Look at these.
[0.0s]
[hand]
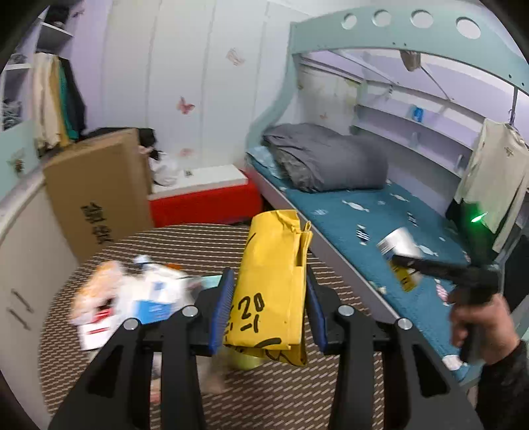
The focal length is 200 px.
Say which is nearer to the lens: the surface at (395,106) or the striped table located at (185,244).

The striped table located at (185,244)

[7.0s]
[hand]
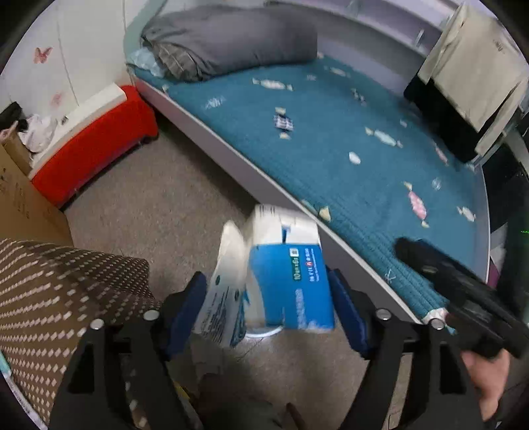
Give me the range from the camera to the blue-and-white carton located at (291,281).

104mm

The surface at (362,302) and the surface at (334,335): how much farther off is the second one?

612mm

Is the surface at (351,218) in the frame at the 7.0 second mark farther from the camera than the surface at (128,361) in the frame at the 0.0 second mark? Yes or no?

Yes

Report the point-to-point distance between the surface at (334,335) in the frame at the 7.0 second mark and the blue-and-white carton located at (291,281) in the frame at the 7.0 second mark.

778mm

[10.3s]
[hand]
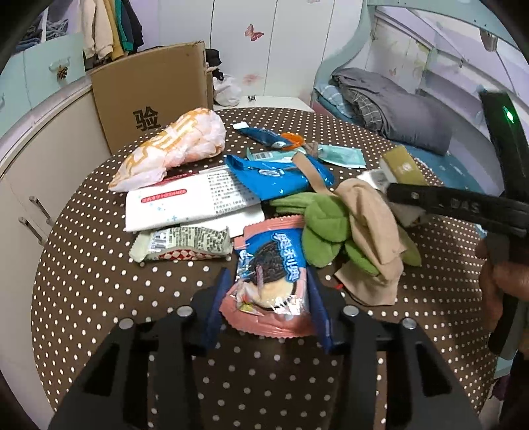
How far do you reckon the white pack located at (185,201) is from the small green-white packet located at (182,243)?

31mm

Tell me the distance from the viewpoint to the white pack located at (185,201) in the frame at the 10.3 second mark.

138mm

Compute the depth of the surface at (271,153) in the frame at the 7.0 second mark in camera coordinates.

501mm

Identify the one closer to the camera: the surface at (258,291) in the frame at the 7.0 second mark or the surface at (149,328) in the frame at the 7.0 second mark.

The surface at (149,328) in the frame at the 7.0 second mark

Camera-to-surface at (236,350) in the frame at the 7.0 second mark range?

634mm

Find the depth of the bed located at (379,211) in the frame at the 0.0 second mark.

1091mm

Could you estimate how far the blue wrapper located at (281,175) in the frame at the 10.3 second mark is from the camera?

165mm

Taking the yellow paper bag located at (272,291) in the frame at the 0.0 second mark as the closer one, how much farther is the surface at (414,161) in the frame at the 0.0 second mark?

1203mm

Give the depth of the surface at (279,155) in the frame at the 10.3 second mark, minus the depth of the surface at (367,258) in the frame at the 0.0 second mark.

-562mm

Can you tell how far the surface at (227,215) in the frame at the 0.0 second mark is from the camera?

1384mm

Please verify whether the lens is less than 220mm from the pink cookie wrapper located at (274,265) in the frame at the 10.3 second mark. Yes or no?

Yes

